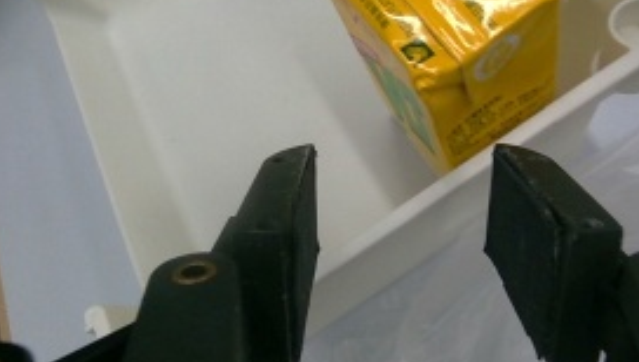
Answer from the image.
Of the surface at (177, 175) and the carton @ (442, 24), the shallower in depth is the carton @ (442, 24).
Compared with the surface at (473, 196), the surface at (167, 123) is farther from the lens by 0.133 m.
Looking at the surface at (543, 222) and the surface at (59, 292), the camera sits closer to the surface at (543, 222).
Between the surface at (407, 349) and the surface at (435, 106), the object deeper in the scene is the surface at (407, 349).
